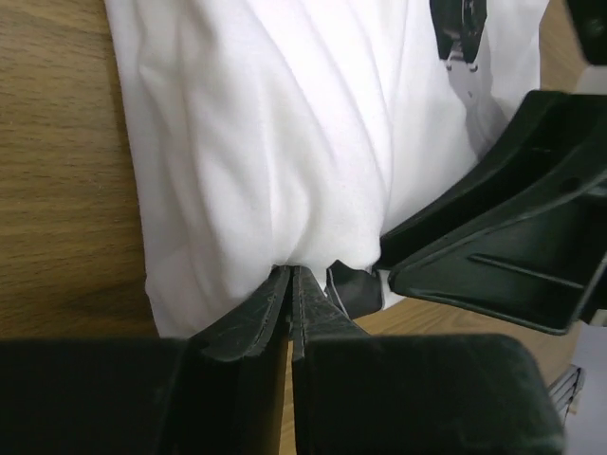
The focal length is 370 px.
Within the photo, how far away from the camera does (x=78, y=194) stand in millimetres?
106

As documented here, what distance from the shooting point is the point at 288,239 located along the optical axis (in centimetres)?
12.8

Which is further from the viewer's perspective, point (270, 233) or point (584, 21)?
point (584, 21)

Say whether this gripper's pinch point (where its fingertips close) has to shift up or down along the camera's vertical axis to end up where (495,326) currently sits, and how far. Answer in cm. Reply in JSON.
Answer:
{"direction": "down", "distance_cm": 7.3}

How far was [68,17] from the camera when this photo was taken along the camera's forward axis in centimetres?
9.6

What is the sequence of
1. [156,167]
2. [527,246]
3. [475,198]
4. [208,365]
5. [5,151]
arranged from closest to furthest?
1. [208,365]
2. [5,151]
3. [156,167]
4. [527,246]
5. [475,198]

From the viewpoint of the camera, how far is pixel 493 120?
20.6cm

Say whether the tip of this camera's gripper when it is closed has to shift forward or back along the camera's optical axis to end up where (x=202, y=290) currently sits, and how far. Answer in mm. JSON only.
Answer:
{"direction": "back", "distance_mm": 31}

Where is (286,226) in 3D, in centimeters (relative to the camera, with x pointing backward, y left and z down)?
(-12.6, 0.7, -0.2)

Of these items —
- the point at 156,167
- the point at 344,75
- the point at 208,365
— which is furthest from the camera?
the point at 344,75

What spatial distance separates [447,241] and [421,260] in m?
0.014

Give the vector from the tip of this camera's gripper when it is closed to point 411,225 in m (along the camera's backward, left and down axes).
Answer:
(-0.027, -0.056, -0.020)

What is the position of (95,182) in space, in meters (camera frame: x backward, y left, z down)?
(-0.108, 0.062, -0.015)

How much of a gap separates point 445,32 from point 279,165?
0.113 m

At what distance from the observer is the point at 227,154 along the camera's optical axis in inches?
4.23

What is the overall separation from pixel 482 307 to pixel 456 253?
0.089 feet

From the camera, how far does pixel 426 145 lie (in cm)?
17.8

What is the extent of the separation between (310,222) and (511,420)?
105 mm

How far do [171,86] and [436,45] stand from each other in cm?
12.5

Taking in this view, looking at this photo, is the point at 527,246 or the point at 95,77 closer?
the point at 95,77

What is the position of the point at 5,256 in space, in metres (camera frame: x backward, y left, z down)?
(-0.098, 0.080, 0.006)

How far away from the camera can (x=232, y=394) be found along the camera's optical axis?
0.049 meters

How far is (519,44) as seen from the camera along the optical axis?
8.40 inches

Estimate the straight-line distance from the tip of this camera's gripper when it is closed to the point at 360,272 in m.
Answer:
0.031

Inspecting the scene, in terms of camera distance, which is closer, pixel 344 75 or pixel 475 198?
pixel 344 75

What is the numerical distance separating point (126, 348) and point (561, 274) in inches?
7.00

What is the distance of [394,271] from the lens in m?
0.158
